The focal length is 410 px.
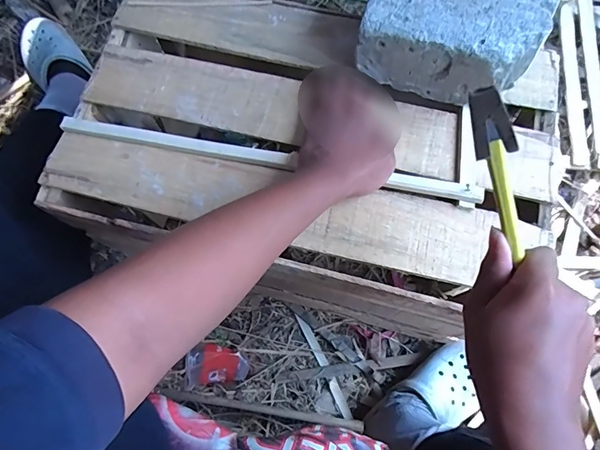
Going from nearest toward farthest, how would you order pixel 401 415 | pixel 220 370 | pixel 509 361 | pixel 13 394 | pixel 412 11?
pixel 13 394 → pixel 509 361 → pixel 412 11 → pixel 401 415 → pixel 220 370

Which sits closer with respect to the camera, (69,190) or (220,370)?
(69,190)

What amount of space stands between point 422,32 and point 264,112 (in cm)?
19.9

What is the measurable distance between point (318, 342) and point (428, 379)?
20.4cm

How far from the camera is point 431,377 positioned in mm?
679

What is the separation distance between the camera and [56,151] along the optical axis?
0.49 metres

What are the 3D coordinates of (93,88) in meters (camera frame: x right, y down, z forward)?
(-0.260, -0.173, 0.519)

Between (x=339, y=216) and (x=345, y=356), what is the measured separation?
0.37 meters

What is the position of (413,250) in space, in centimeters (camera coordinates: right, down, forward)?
(12.7, 2.9, 45.6)

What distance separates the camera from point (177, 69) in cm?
53.0

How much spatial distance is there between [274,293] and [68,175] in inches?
16.46

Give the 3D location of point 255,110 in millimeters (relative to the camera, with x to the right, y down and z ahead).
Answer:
(-55, -143, 509)

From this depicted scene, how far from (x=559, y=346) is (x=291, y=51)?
45.0 centimetres

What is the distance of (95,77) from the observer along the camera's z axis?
0.53 meters

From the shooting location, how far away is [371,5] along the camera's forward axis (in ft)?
1.47

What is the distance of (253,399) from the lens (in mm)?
754

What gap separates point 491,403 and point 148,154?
0.43 meters

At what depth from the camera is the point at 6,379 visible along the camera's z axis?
0.20 meters

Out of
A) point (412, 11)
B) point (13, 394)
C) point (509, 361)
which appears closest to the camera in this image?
point (13, 394)

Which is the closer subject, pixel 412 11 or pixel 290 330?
pixel 412 11

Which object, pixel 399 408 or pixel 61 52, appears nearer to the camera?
pixel 399 408

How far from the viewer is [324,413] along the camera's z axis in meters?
0.74

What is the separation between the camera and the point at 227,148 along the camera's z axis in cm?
48.8
